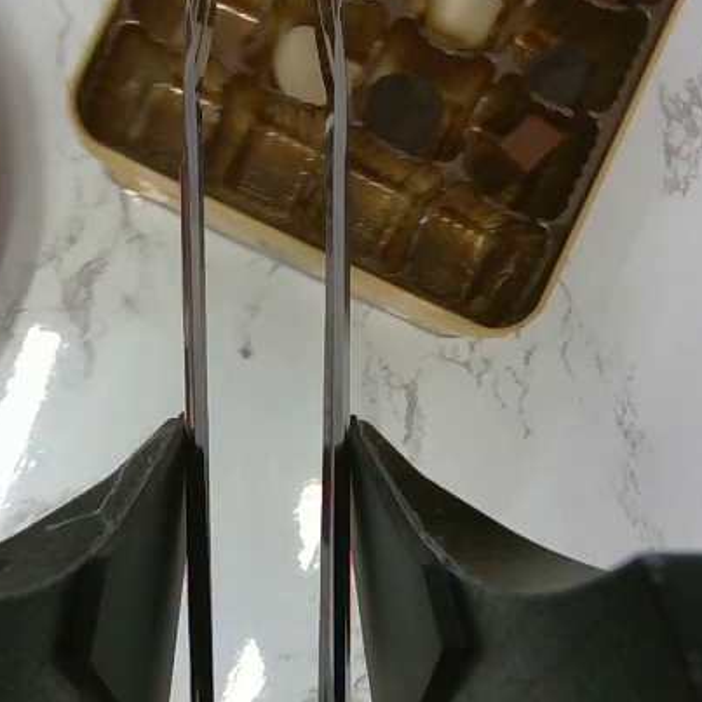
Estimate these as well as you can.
Operator: To find the gold tin seen at <462, 237> in a copy of this photo flipped top-to-bottom, should you look on the right or left?
Robot: right
Operator: If the arm reached for the image centre instead of the gold tin seen at <462, 237>, which way would it be off from the gold tin seen at <462, 237>, right or left?
Robot: left
